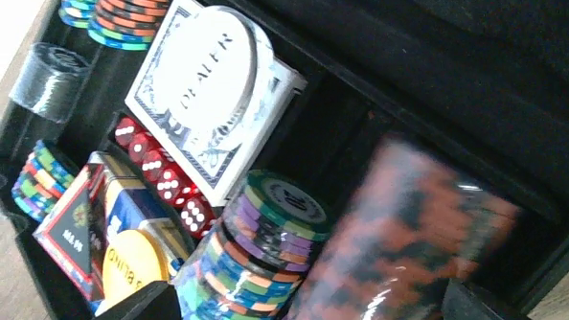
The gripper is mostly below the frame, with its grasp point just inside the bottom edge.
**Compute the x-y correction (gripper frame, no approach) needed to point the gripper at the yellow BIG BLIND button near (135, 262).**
left: 0.081m, then down: 0.040m

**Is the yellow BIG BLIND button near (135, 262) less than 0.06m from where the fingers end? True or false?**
false

